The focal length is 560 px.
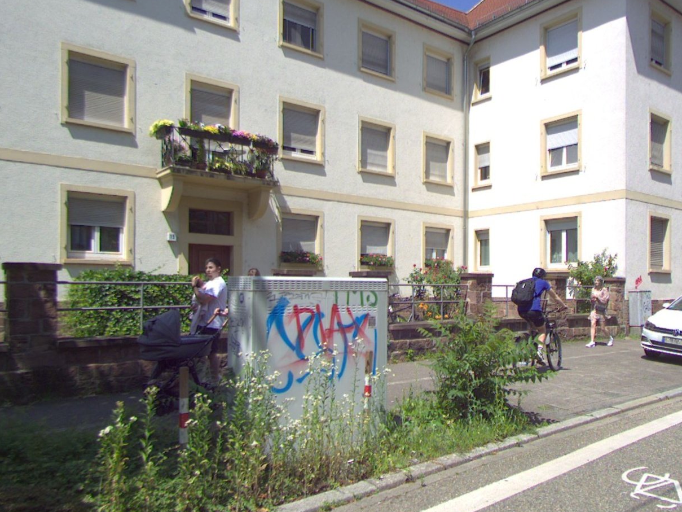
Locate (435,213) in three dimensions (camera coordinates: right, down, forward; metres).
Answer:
(3.26, -1.41, 19.18)

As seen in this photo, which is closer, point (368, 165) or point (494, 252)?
point (368, 165)

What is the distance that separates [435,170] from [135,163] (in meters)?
9.98

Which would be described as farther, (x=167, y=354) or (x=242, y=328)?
(x=167, y=354)

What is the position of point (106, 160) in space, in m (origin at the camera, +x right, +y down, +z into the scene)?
(-5.32, -2.08, 13.38)

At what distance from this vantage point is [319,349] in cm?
486

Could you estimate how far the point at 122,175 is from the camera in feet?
44.5

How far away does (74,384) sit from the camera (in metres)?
7.21

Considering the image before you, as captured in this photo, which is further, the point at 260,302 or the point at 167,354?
the point at 167,354

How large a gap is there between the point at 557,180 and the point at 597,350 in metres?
6.93

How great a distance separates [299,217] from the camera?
16.3 metres

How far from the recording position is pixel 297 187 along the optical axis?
16.1 meters

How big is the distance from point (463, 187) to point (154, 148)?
10.6 meters

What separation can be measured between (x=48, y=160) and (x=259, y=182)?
455 cm

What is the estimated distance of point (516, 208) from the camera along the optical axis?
1841cm

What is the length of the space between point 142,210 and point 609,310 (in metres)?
12.4

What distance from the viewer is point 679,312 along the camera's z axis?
35.3 ft

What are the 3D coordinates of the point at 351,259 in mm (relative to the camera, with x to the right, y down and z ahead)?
(344, 108, 17124)

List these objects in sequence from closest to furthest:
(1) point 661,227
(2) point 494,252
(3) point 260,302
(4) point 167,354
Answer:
1. (3) point 260,302
2. (4) point 167,354
3. (1) point 661,227
4. (2) point 494,252

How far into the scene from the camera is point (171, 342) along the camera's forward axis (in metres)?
6.40

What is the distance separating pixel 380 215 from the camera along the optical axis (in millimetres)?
17845

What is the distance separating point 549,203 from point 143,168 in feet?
38.7

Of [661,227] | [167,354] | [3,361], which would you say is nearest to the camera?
[167,354]
